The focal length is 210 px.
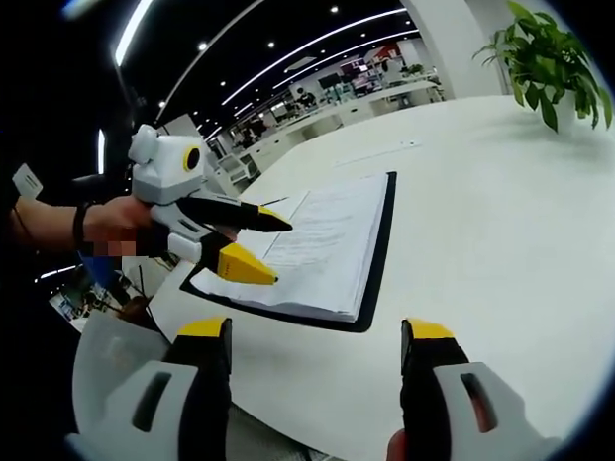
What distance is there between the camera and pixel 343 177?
1.594ft

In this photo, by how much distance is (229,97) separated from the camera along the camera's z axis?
15.106 ft

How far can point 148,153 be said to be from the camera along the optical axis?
0.14 metres

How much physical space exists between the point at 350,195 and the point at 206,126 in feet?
19.38

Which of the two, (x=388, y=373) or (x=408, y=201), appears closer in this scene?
(x=388, y=373)

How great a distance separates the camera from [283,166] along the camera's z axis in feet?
2.94

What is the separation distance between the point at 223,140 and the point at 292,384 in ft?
19.62

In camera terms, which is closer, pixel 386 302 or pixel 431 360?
pixel 431 360

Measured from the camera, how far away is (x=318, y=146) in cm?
90.4

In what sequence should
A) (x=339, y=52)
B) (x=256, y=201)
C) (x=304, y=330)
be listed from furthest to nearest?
(x=339, y=52)
(x=256, y=201)
(x=304, y=330)

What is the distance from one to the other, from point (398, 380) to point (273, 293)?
184 mm

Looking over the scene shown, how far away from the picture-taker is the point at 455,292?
155 millimetres

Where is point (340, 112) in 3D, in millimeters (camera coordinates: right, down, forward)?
(379, -1398, 2174)

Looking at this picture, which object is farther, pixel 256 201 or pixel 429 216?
pixel 256 201

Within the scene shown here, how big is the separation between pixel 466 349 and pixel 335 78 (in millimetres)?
6036

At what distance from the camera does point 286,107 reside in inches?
203.60

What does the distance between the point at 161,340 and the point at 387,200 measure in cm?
51.6

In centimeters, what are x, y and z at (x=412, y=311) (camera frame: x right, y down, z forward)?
(9.7, 7.5, 16.7)

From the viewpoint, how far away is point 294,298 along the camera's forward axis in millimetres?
237

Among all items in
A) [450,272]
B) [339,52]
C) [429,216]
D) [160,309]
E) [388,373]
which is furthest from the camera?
[339,52]

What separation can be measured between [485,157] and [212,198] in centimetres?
46.2

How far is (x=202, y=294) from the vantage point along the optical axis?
14.89 inches

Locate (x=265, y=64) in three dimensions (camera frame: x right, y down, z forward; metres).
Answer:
(-1.086, -4.231, 4.036)
